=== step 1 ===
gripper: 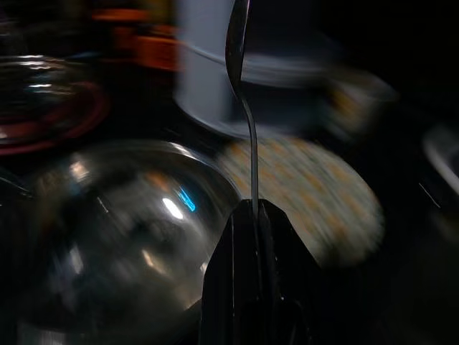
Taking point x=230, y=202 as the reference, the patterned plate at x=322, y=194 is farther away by 116 mm.
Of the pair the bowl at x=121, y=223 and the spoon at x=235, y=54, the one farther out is the bowl.
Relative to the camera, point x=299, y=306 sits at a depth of 61 mm.
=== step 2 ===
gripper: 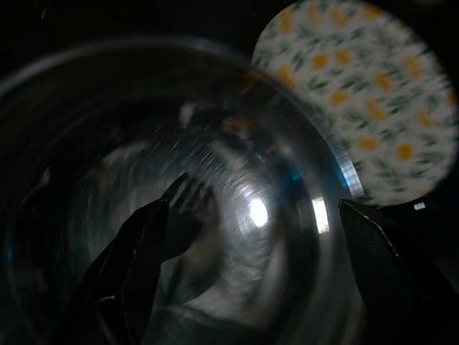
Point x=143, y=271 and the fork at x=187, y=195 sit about 90 mm from each other.
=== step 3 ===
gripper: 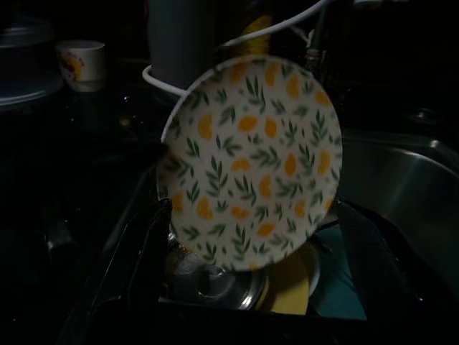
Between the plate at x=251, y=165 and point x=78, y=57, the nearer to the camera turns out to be the plate at x=251, y=165.
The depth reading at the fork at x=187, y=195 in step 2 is 168 mm.
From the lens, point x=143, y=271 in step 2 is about 79 mm away.
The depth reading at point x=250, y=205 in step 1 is 97 mm.
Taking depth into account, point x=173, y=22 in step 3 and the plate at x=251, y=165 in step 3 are 301 mm apart.
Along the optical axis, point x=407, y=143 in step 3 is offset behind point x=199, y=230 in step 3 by 235 mm.
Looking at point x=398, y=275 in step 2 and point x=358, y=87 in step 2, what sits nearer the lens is point x=398, y=275 in step 2.
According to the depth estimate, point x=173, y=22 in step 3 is 437 mm from the camera.
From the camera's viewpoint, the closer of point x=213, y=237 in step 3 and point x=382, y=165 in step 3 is point x=213, y=237 in step 3.
